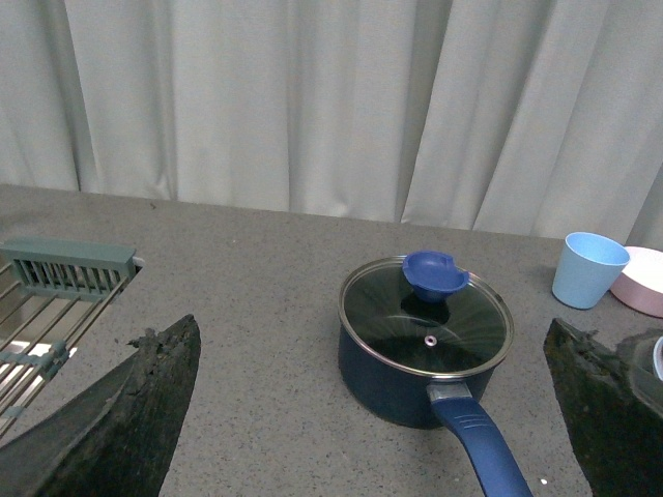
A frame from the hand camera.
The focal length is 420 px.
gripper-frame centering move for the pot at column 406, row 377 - right: 53 millimeters; down: 193 millimeters
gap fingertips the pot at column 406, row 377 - 261 millimeters
